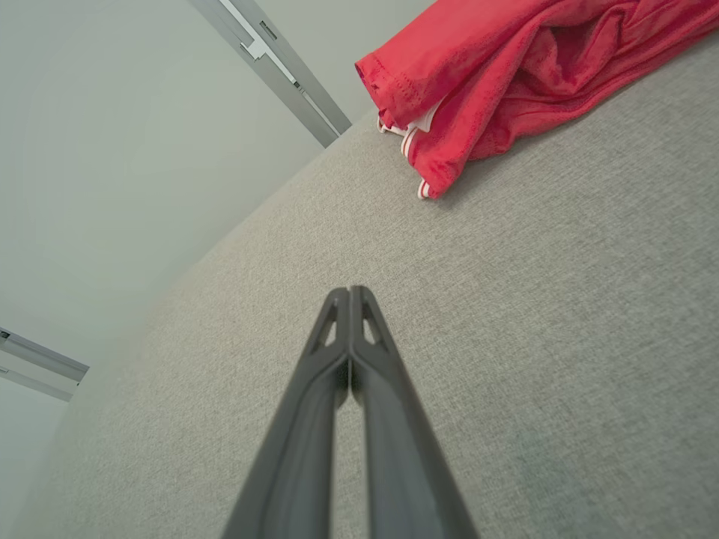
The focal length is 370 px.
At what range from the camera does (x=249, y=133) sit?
719 mm

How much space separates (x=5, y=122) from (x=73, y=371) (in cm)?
68.7

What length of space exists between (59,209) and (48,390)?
504 mm

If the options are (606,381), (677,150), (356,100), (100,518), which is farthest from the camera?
(356,100)

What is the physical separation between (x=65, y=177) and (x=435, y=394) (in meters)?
0.87

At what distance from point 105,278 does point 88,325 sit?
0.610ft

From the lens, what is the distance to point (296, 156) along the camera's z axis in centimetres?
76.1

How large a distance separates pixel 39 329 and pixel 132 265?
36.8cm

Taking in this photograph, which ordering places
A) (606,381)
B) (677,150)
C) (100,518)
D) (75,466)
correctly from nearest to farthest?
(606,381), (677,150), (100,518), (75,466)

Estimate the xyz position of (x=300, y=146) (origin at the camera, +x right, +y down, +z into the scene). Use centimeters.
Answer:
(-12.0, -25.4, 75.1)

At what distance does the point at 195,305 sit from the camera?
0.41 metres

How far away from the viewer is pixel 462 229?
0.22 meters

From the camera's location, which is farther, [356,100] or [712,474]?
[356,100]

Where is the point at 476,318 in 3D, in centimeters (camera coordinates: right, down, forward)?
(5.7, 2.4, 18.3)

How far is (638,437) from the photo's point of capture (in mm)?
131

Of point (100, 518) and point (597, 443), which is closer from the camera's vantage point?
point (597, 443)

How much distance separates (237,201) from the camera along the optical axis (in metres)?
0.80

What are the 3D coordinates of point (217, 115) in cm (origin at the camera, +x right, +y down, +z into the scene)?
(-27.2, -29.6, 68.9)

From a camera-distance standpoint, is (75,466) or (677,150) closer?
(677,150)

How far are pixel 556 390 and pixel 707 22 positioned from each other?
0.645 ft

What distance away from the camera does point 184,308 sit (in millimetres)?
424

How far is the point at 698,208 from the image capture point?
0.496 feet

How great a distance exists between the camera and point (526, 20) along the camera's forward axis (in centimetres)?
18.6
